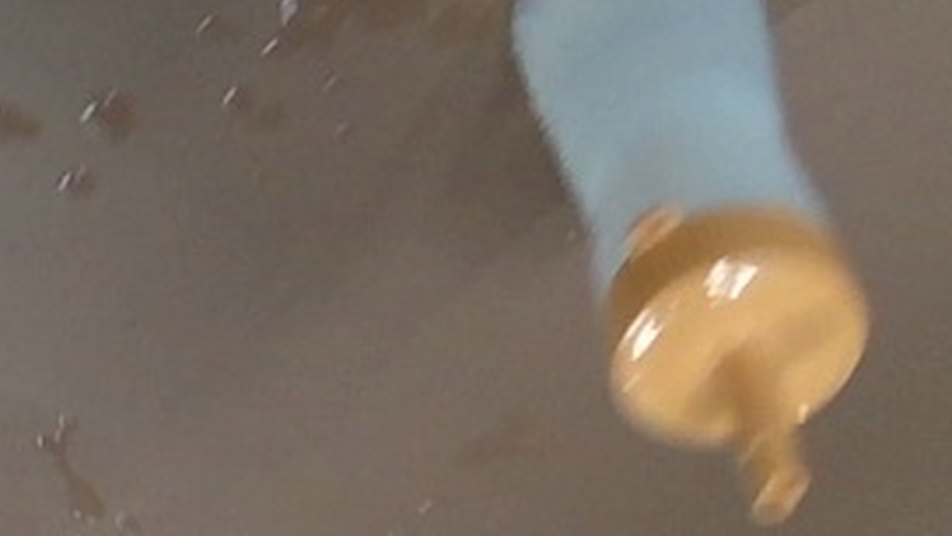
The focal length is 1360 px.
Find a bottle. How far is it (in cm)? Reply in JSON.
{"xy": [642, 29], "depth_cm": 33.9}
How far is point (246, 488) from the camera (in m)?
0.556
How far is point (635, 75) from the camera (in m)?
0.330
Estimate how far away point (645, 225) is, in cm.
29.3
